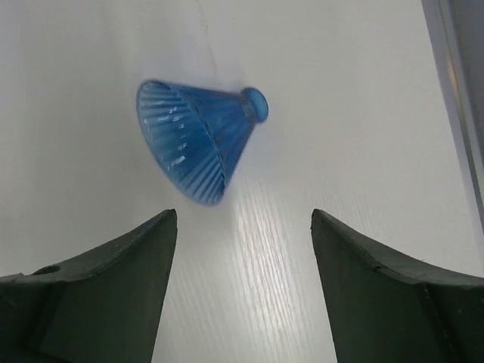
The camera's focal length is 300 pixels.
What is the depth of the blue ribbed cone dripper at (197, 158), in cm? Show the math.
Physical size ≈ 8.9 cm
Edge pixels: (194, 200), (203, 88)
Size in pixels = √((203 - 194)² + (200 - 88)²) = 112 px
Distance from the camera = focal length × physical size / size in pixels = 300 × 8.9 / 112 = 23.8 cm
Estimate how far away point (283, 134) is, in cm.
26.4
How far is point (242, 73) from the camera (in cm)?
25.7
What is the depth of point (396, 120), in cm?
28.6
